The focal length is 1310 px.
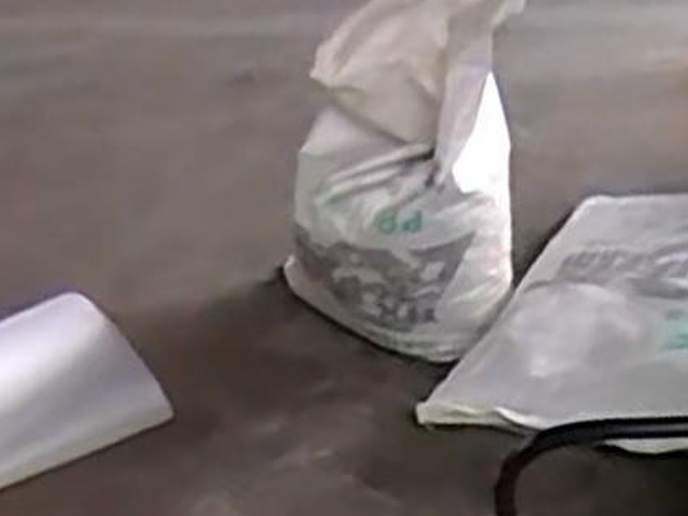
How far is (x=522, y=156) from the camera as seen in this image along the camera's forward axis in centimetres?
250.9

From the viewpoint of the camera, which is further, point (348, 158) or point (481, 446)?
point (348, 158)

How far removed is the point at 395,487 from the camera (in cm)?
179.9

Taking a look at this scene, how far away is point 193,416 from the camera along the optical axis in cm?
202.8

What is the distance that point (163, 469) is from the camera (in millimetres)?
1948

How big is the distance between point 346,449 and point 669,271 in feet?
1.735

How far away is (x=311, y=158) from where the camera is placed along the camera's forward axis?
196.5 centimetres

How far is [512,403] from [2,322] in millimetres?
853

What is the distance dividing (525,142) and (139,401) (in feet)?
3.155

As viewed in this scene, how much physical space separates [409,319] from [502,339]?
0.189 m

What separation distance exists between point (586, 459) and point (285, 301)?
2.362 ft

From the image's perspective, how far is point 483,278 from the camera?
1.914 m

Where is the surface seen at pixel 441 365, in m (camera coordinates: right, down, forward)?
(0.155, 0.170, 2.049)

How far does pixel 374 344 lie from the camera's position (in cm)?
207.0

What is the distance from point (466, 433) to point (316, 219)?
389 mm

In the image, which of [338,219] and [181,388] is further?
[181,388]

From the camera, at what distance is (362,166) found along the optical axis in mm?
1902

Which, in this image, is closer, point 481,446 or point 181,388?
point 481,446

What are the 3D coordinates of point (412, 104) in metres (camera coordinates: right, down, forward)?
(0.096, -0.215, 1.840)

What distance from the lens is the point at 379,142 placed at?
6.270ft

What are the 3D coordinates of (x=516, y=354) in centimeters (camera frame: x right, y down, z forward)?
(24.1, 13.5, 181.6)
